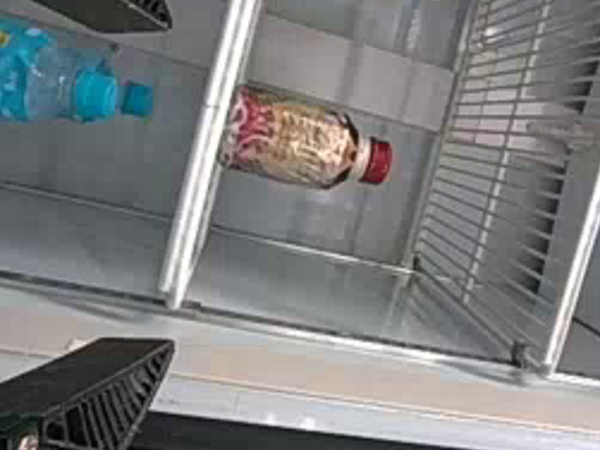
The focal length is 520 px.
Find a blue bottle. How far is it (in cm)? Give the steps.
Pixel: (5, 75)
Edges: (28, 120), (43, 33)
Apparent size = √((43 - 28)² + (120 - 33)²) = 88 px
True size ≈ 5.8 cm
Distance from the camera = focal length · true size / apparent size = 520 · 5.8 / 88 = 34.3 cm
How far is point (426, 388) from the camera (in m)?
0.351
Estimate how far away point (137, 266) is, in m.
0.437
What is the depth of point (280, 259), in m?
0.605
